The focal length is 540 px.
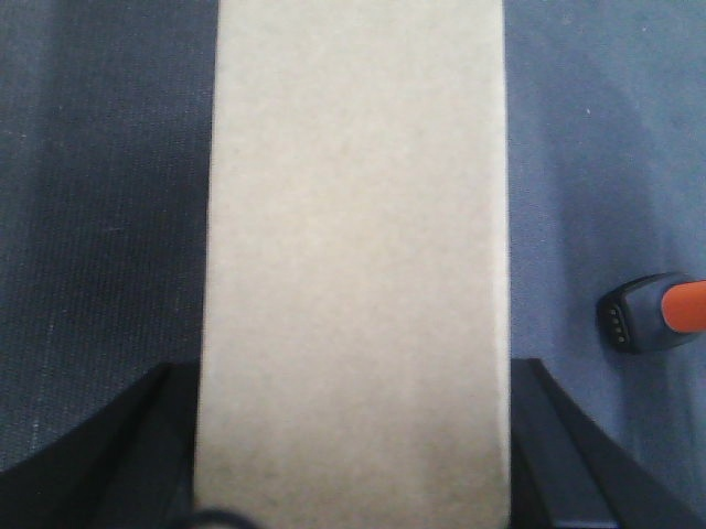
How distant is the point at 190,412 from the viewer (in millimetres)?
85

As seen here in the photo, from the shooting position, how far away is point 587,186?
407mm

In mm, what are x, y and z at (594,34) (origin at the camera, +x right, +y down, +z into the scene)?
(207, -170, 452)

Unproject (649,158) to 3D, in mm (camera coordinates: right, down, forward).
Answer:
(252, -67, 451)

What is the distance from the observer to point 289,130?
0.286 ft

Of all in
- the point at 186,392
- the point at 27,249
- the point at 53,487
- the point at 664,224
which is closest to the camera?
the point at 53,487

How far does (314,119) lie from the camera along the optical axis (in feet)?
0.29

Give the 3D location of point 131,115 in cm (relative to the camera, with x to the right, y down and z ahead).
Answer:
(-10.4, -6.2, 27.0)

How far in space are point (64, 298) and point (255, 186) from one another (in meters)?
0.19

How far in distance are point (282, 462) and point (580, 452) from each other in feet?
0.13

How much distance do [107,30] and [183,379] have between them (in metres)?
0.24

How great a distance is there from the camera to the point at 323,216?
0.277 ft

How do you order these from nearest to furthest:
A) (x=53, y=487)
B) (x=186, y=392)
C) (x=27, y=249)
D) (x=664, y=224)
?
(x=53, y=487) → (x=186, y=392) → (x=27, y=249) → (x=664, y=224)

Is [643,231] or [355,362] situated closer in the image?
[355,362]

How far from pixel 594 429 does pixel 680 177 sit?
0.47 metres

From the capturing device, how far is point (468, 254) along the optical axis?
81mm

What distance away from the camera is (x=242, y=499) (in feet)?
0.25

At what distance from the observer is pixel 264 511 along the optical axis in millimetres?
77

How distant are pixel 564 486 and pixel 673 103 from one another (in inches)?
20.41

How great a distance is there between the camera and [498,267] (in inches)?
3.20

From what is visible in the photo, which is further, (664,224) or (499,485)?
(664,224)
